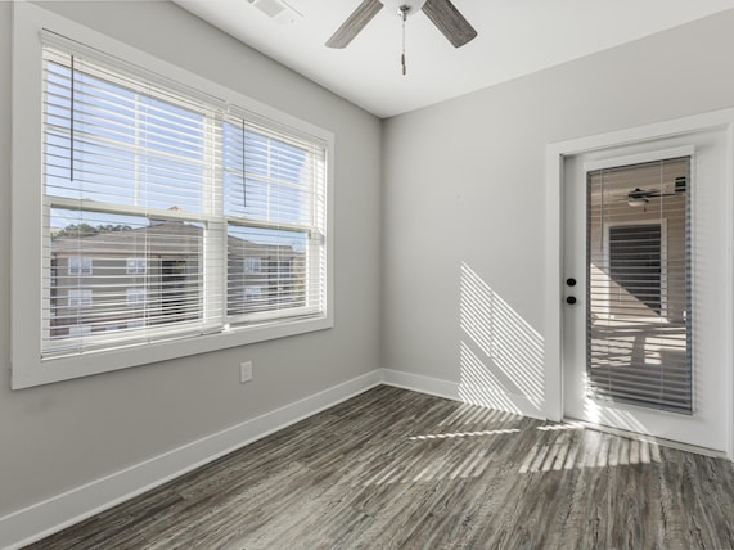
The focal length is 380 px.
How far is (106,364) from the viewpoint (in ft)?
6.27

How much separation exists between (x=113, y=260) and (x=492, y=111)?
9.74 ft

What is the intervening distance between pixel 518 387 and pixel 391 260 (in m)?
1.66

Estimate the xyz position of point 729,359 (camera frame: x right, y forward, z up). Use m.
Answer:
(2.18, 2.26, -0.51)

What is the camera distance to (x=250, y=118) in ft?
8.60

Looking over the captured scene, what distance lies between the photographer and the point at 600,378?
2780 mm

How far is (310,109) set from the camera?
3097 millimetres

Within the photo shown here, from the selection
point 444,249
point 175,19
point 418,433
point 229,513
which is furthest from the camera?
point 444,249

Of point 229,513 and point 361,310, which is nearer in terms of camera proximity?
point 229,513

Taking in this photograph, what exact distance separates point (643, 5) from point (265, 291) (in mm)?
2986

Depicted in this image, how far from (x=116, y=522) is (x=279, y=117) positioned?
2598 mm

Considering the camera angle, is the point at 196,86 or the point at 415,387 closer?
the point at 196,86

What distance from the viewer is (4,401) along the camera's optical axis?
64.2 inches

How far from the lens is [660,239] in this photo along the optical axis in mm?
2554

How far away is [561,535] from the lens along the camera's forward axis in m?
1.70

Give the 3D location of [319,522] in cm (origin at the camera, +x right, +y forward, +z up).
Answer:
(-23, 181, -118)

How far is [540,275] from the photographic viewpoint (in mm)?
2972

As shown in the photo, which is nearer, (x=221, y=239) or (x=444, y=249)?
(x=221, y=239)

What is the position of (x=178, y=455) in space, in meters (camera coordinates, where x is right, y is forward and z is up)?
(-1.09, 2.21, -1.05)

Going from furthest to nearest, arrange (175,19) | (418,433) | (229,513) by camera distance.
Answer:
1. (418,433)
2. (175,19)
3. (229,513)

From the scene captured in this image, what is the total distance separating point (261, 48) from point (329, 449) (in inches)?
109

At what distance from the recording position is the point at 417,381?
12.1 ft

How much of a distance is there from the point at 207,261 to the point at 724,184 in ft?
10.7
